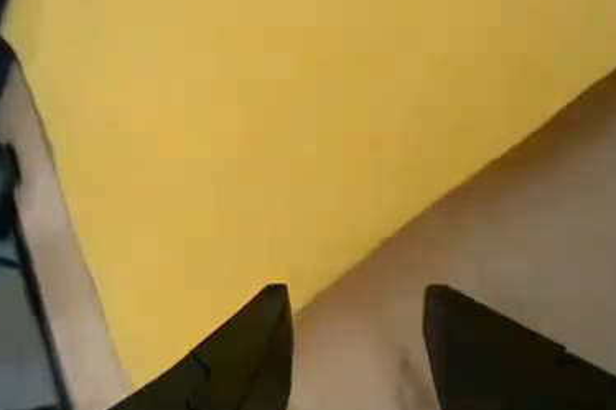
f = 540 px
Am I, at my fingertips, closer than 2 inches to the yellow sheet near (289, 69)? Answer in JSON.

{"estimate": false}

